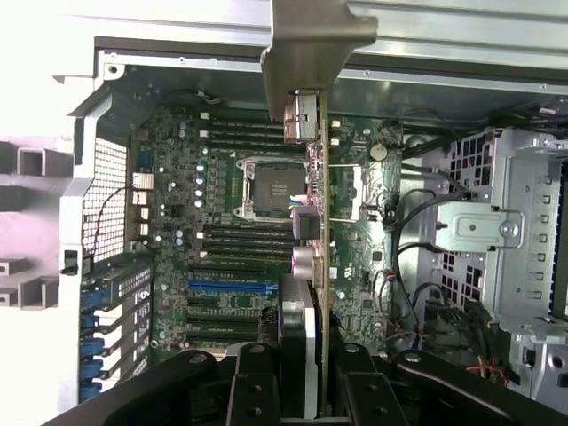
The real-world distance between the spot at (309, 405) and the dull silvery metal bracket at (311, 44) is approximately 11 cm.
The scene depth at the dull silvery metal bracket at (311, 44) is 9 cm.
The camera is separated from the motherboard at (222, 231) by 41 cm.
Comparing the spot at (117, 393) and the spot at (469, 159), the smaller distance from the camera belongs to the spot at (117, 393).
In the real scene, the spot at (117, 393) and the motherboard at (222, 231) are separated by 33 cm, point to point.
The z-distance from the camera to the spot at (309, 405) is 11 cm.
